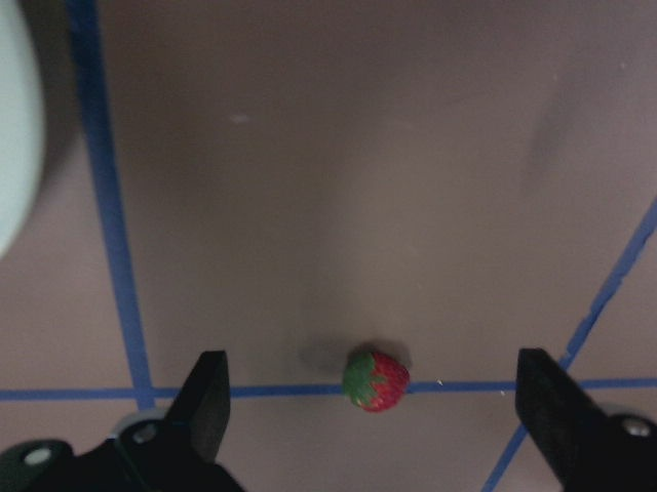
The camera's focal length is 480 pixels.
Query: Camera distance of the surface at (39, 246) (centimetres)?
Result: The depth is 19.8 cm.
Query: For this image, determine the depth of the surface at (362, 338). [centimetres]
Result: Roughly 25.2 cm.
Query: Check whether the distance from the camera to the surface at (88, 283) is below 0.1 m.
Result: No.
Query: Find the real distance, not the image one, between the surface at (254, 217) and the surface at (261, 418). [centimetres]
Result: Estimated: 14.3 cm.
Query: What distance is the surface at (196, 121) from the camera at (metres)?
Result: Around 0.174 m.
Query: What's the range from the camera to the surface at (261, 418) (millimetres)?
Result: That's 285 mm.
